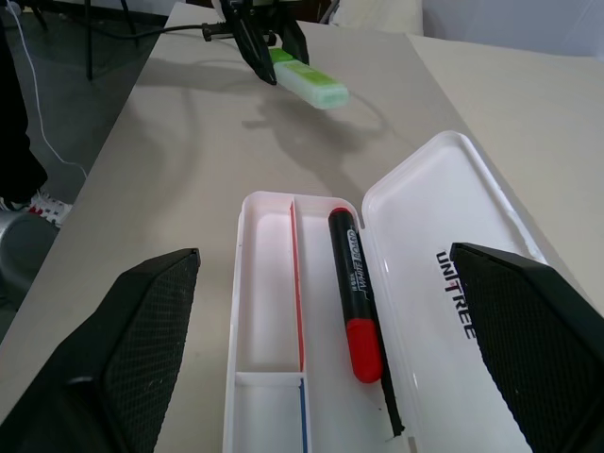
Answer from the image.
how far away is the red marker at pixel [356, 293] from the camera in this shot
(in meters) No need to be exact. Roughly 0.23 metres
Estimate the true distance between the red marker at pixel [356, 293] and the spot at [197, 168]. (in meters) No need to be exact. Roughly 0.17 metres
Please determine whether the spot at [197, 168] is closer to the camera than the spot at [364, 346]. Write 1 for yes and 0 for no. 0
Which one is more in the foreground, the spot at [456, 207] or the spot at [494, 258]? The spot at [494, 258]
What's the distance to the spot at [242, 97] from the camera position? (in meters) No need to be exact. Roughly 0.39 metres
